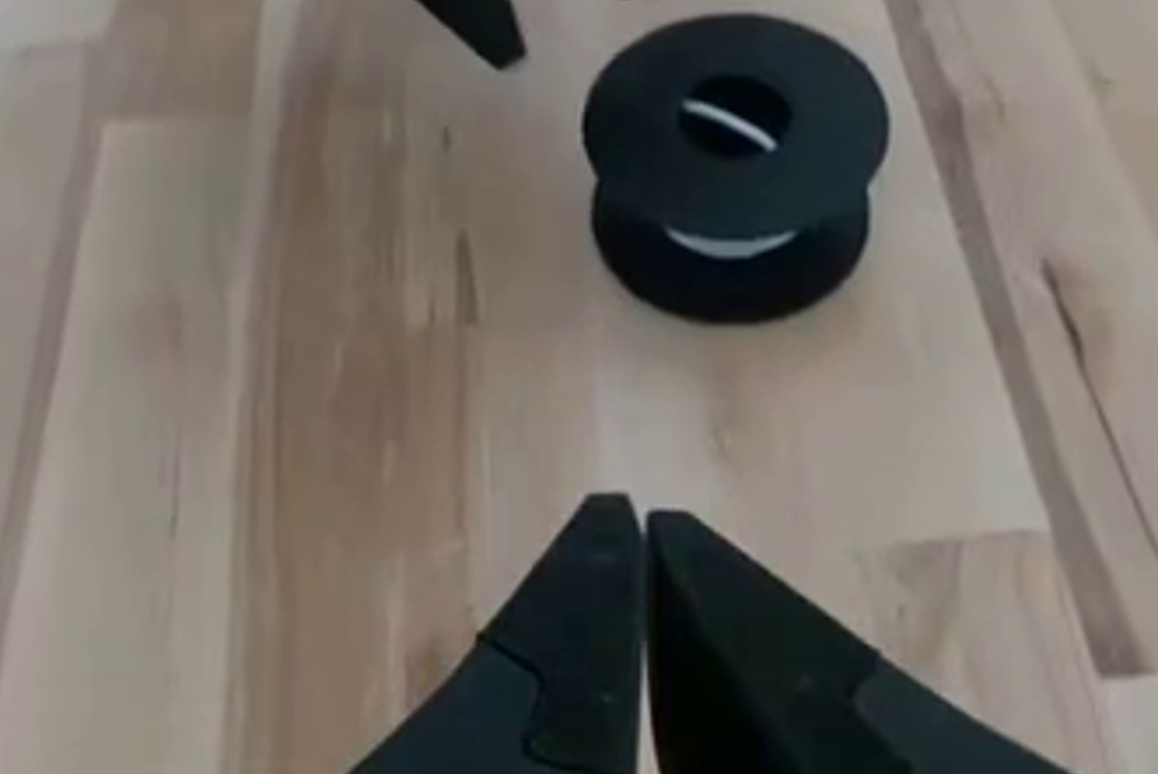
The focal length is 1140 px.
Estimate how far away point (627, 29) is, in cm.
31.9
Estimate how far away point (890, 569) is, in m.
0.231
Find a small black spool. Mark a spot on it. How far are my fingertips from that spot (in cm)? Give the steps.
Where the fingertips would meet: at (646, 551), depth ≈ 10.9 cm
Small black spool: at (736, 117), depth ≈ 25.7 cm
Ahead = object depth − fingertip depth = 25.7 − 10.9 = 14.8 cm
Right of the fingertips ≈ 3.5 cm
Down from the fingertips ≈ -7.3 cm
Straight-line distance = √(ahead² + right² + down²) = √(14.8² + 3.5² + (-7.3)²) = 16.9 cm
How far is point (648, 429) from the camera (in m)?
0.253
